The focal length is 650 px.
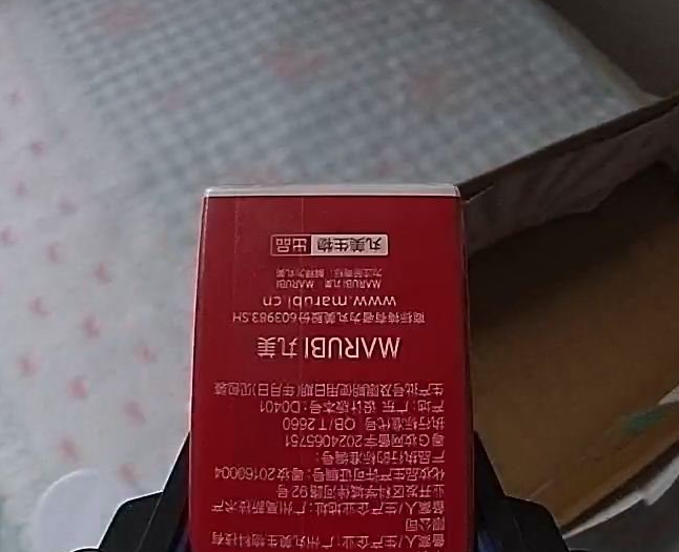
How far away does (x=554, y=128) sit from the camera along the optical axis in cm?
48.4

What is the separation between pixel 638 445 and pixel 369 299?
10.69 inches

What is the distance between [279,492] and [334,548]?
11 millimetres

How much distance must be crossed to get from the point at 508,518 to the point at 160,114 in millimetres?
432

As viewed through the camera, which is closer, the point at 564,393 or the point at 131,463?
the point at 131,463

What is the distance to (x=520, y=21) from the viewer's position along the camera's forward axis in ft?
1.746

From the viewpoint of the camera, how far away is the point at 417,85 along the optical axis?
490mm

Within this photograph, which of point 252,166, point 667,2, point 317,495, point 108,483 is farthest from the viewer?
point 667,2

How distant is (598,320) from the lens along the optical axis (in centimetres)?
41.5

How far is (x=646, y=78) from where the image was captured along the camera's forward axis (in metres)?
0.697

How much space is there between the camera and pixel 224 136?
454 mm

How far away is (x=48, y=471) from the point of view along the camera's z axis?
13.74 inches

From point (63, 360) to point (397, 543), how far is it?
34.3cm

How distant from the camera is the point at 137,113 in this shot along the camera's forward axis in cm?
45.8

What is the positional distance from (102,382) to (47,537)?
10.6cm

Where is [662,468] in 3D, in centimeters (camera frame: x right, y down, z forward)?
(16.4, 9.7, 28.9)

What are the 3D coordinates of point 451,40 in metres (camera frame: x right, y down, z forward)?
(0.094, -0.199, 0.517)

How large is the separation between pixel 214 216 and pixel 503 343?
1.091 feet

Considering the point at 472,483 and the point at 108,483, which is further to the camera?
the point at 108,483

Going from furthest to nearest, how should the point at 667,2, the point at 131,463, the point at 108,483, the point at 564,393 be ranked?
the point at 667,2
the point at 564,393
the point at 131,463
the point at 108,483

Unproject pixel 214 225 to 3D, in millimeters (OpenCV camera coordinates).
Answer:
(-19, -8, 97)

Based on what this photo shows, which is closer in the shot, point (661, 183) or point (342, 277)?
point (342, 277)

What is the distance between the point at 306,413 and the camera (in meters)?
0.089
